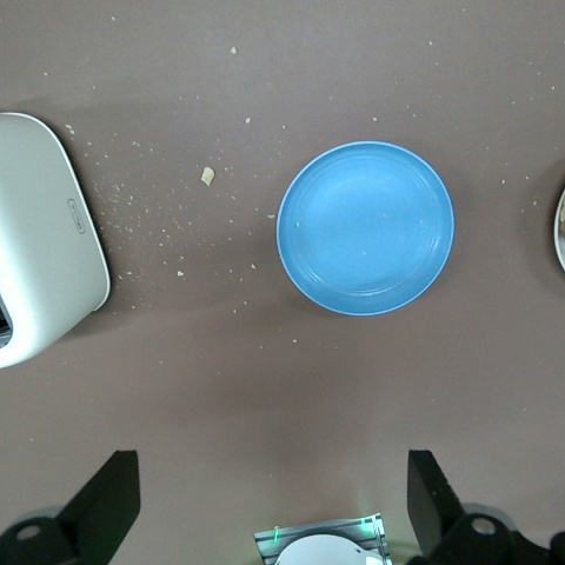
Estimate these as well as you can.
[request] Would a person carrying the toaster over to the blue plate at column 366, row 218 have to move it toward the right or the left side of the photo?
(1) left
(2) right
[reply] 2
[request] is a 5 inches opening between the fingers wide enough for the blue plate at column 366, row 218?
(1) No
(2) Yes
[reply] 1
